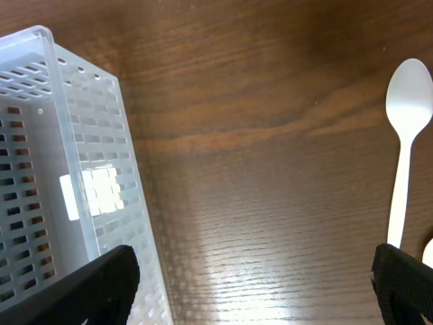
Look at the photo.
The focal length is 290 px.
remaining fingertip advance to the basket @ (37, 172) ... 18.3 centimetres
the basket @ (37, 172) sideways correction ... 21.1 centimetres left
